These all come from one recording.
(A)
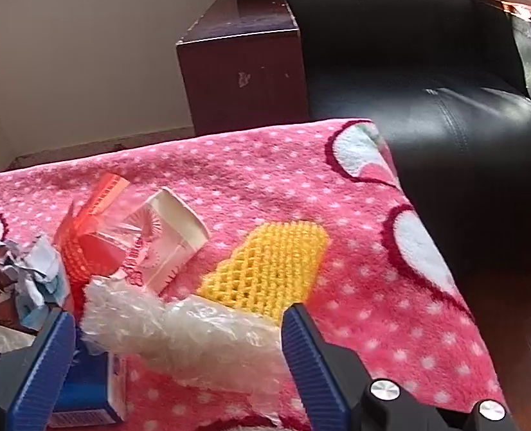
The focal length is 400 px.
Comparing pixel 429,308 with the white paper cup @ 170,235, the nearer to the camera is pixel 429,308.
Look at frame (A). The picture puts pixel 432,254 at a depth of 231 millimetres.
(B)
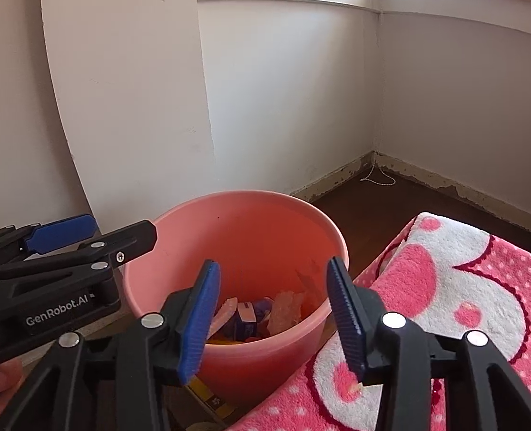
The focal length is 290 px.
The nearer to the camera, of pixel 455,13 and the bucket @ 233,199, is the bucket @ 233,199.
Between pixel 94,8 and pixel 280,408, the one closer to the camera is pixel 280,408.
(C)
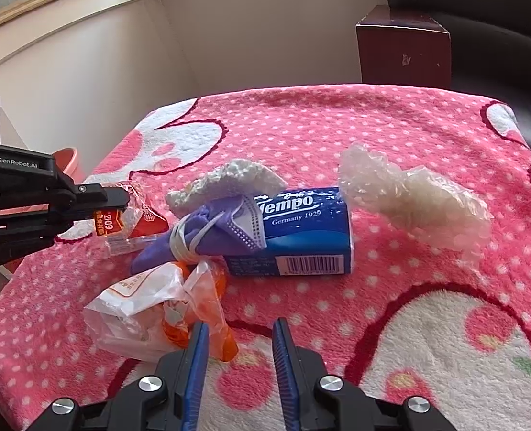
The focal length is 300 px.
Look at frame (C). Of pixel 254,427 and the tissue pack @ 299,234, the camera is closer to pixel 254,427.
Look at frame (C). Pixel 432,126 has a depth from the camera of 256 millimetres.
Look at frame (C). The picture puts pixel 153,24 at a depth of 1134 millimetres.
